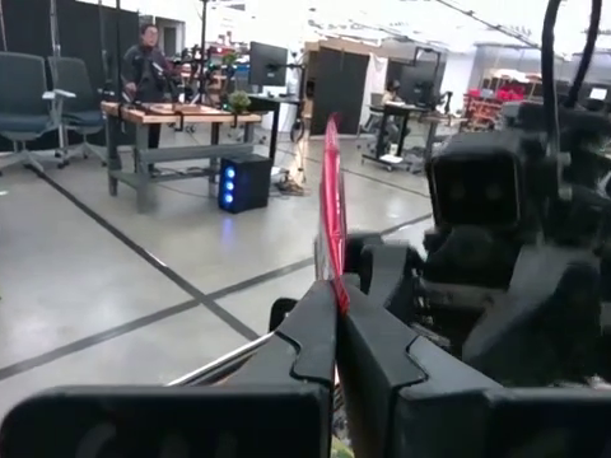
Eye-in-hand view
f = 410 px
Which is more close to camera, the red sachet at pixel column 334, row 227 or point column 164, row 78?
A. point column 164, row 78
B. the red sachet at pixel column 334, row 227
B. the red sachet at pixel column 334, row 227
the depth at point column 407, row 107?
A. 5.57 m
B. 9.46 m
A. 5.57 m
How far off is point column 470, row 396 from whoever took this picture?
A. 0.04 m
B. 0.06 m
C. 0.09 m
A. 0.04 m
